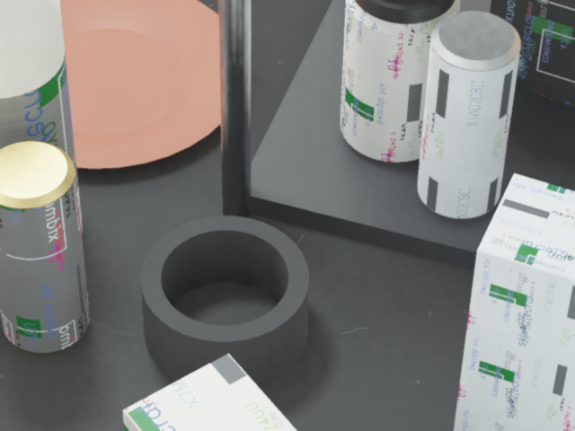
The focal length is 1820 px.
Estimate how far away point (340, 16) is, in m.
1.292
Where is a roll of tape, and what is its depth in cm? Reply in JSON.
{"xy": [225, 262], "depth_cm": 112.5}
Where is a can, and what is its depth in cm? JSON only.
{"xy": [40, 250], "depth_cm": 102.7}
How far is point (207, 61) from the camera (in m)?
1.267
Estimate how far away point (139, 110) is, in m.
1.240
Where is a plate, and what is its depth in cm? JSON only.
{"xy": [140, 78], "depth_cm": 126.3}
